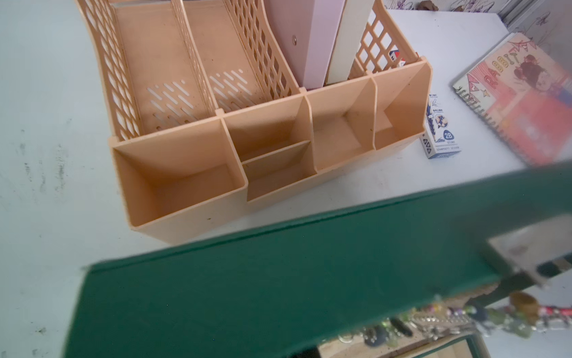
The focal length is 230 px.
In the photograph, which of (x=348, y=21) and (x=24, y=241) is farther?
(x=24, y=241)

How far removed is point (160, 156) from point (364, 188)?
0.768ft

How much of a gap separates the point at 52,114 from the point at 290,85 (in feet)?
0.899

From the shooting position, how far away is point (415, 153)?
0.331m

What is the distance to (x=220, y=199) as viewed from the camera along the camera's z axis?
0.172 meters

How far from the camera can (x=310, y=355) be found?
0.210 ft

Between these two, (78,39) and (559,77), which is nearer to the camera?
(78,39)

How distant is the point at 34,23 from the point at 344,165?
43.1cm

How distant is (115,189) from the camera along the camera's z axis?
0.248 meters

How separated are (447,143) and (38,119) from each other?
0.517 m

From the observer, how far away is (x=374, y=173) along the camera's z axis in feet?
1.006

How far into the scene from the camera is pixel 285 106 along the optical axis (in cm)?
21.1

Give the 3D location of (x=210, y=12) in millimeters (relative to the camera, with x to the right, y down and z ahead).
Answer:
(-115, -238, 356)

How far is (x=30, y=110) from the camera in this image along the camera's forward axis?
26.2 cm

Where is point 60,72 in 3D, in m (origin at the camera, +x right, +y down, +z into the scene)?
(-0.276, -0.122, 0.285)

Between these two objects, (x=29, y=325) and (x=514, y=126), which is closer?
(x=29, y=325)

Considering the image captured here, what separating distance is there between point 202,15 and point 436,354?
1.564 ft

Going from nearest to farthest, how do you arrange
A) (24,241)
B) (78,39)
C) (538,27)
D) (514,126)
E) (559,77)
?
(24,241)
(78,39)
(514,126)
(559,77)
(538,27)

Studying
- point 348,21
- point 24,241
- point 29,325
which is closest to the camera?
point 348,21

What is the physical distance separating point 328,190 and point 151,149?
0.193 m

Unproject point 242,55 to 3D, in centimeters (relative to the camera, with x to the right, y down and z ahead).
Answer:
(-6.3, -16.8, 33.6)

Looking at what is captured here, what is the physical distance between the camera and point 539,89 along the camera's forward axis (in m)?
0.433

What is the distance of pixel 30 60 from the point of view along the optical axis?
0.928 feet
